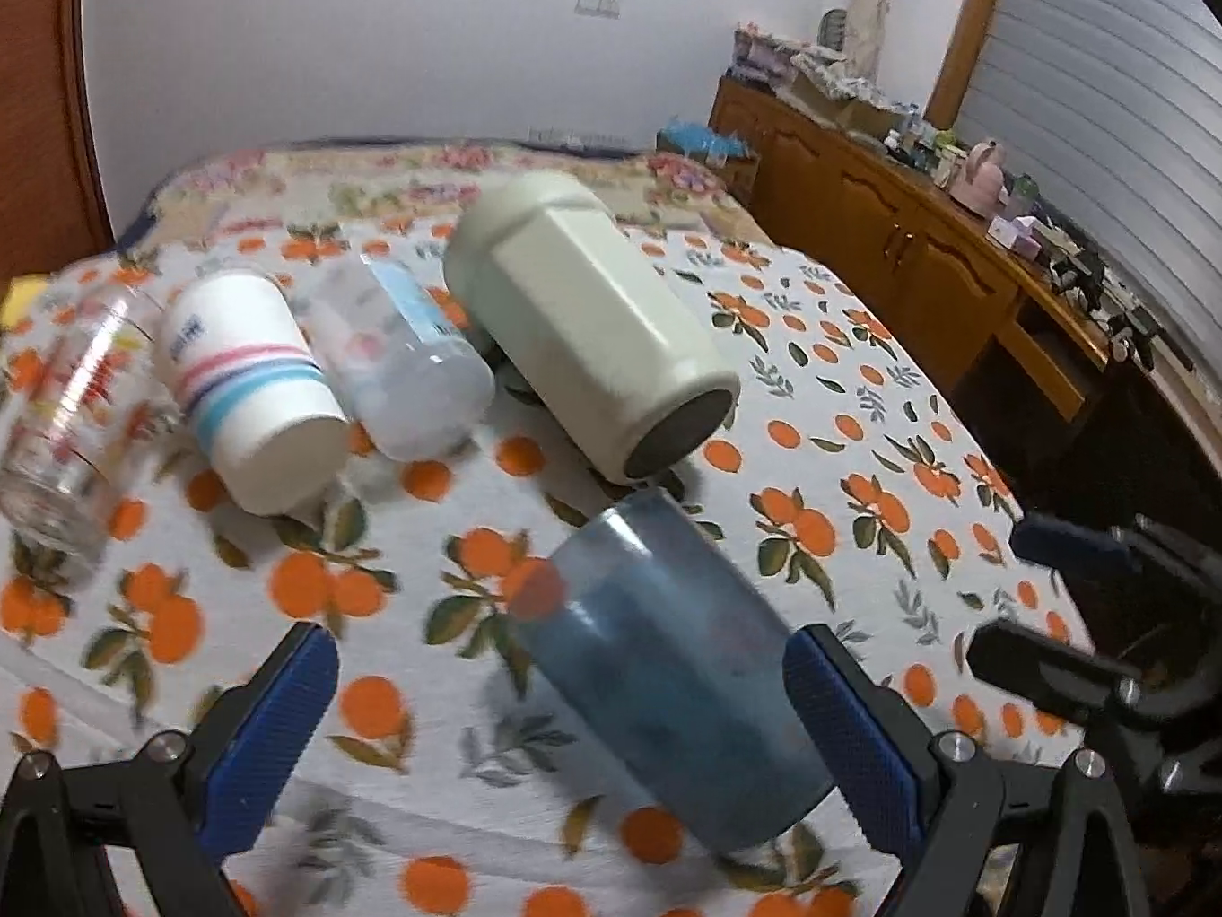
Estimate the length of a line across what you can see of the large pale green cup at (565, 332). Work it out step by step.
True size ≈ 7.3 cm
Edges: (520, 373), (648, 260)
Size in the image = √((648 − 520)² + (373 − 260)²) = 171 px
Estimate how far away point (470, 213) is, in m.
0.230
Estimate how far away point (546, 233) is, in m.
0.218
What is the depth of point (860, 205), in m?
1.351
